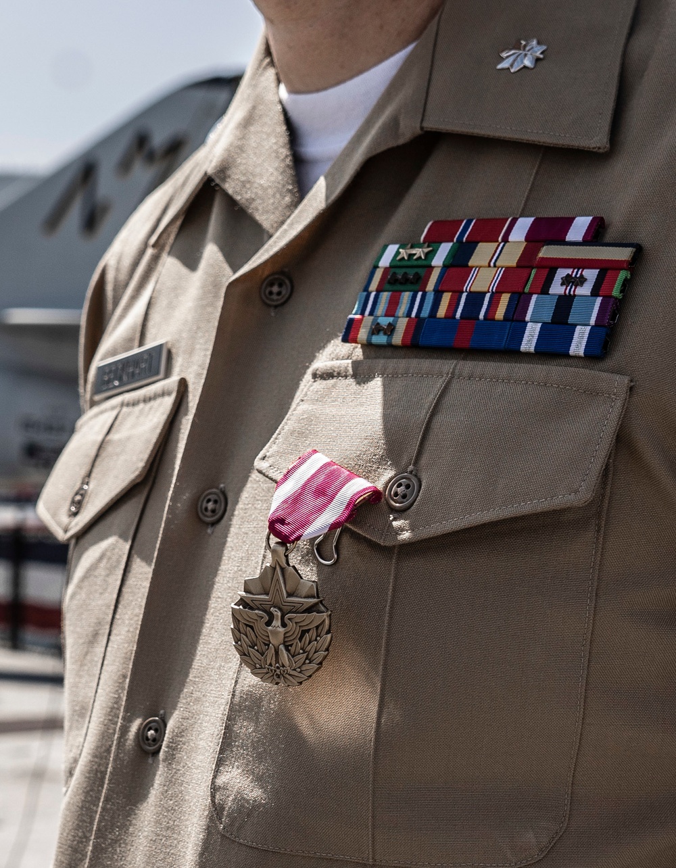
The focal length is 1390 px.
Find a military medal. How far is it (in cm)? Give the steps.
Location: (280, 589)
Opposite edges: (266, 682), (326, 457)
Size in the image = √((326 − 266)² + (682 − 457)²) = 233 px
Real size ≈ 7.3 cm
Distance from the camera = focal length × real size / size in the image = 1390 × 7.3 / 233 = 43.5 cm
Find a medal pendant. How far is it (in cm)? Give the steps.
Location: (280, 624)
Opposite edges: (275, 543), (285, 685)
Size in the image = √((285 − 275)² + (685 − 543)²) = 142 px
Real size ≈ 4.5 cm
Distance from the camera = focal length × real size / size in the image = 1390 × 4.5 / 142 = 44.0 cm
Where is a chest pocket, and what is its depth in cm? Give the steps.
Location: (100, 527)
Opposite edges: (65, 773), (131, 391)
Size in the image = √((131 − 65)² + (773 − 391)²) = 388 px
Real size ≈ 15.1 cm
Distance from the camera = focal length × real size / size in the image = 1390 × 15.1 / 388 = 54.1 cm
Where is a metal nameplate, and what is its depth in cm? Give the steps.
Location: (131, 370)
Opposite edges: (94, 387), (168, 353)
Size in the image = √((168 − 94)² + (387 − 353)²) = 81 px
Real size ≈ 3.3 cm
Distance from the camera = focal length × real size / size in the image = 1390 × 3.3 / 81 = 56.6 cm
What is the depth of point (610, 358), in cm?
41.6
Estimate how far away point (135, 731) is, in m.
0.482
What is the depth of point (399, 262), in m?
0.468
